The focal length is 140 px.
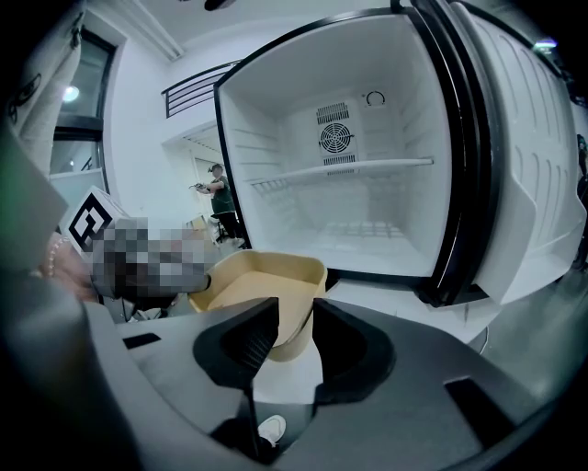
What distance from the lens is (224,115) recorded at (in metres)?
0.227

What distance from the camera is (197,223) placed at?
2.333 m

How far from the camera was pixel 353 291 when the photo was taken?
24.8 centimetres

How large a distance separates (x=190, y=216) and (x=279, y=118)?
3441 millimetres

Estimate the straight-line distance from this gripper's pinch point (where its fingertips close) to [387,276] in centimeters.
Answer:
19.5

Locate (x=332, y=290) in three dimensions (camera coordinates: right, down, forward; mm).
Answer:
(74, 118, 264)

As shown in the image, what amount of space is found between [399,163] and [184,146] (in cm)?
419.4

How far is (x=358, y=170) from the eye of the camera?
13.44 inches

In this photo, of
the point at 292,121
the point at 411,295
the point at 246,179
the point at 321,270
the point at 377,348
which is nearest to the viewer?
the point at 377,348

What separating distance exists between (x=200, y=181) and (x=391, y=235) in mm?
4429

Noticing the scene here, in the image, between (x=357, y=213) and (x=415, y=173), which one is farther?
(x=357, y=213)

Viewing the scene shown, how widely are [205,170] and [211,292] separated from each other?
4701 mm

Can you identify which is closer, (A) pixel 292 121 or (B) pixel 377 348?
(B) pixel 377 348

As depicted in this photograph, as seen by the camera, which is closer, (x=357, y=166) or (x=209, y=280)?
(x=209, y=280)

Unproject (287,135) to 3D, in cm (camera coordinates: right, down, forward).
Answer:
(-2.7, -30.1, 38.6)

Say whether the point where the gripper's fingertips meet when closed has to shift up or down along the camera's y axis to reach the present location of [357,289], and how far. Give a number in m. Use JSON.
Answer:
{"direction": "down", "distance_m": 0.061}

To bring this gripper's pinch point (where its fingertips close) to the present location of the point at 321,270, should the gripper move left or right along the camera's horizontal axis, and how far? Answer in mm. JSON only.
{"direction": "right", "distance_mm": 36}

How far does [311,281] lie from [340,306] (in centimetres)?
7.8

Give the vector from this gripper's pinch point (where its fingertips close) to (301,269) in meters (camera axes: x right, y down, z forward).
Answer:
(0.015, -0.006, 0.064)

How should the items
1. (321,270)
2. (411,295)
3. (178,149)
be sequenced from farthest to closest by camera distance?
1. (178,149)
2. (411,295)
3. (321,270)

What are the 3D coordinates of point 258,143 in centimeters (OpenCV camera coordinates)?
(-9.7, -23.2, 32.2)

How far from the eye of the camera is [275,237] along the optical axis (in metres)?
0.402

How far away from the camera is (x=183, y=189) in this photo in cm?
259.6

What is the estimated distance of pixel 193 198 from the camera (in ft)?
9.765

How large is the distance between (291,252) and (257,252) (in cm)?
12.2

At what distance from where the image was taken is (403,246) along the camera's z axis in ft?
0.814

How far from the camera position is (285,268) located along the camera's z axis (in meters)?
0.186
